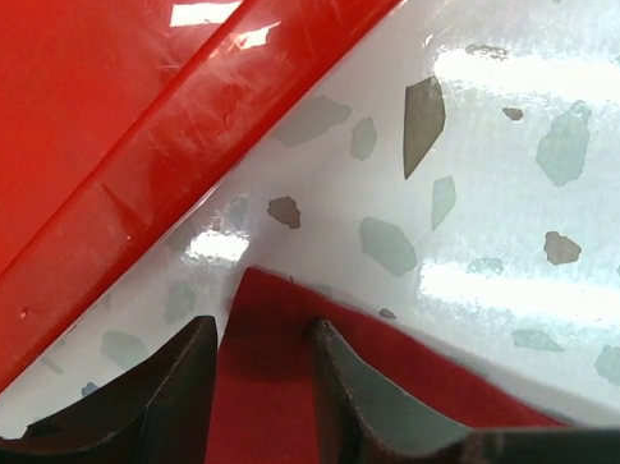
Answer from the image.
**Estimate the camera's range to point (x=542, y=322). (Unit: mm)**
Approx. 147 millimeters

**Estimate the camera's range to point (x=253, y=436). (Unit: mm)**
Approx. 165 millimeters

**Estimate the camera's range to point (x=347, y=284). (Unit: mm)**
Approx. 152 millimeters

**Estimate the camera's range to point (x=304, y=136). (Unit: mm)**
Approx. 142 millimeters

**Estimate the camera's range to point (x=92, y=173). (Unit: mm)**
Approx. 71 millimeters

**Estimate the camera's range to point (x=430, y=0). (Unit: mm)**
Approx. 128 millimeters

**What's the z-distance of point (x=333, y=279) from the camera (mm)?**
Approx. 152 millimeters

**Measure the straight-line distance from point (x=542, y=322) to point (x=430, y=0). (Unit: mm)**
Approx. 95 millimeters

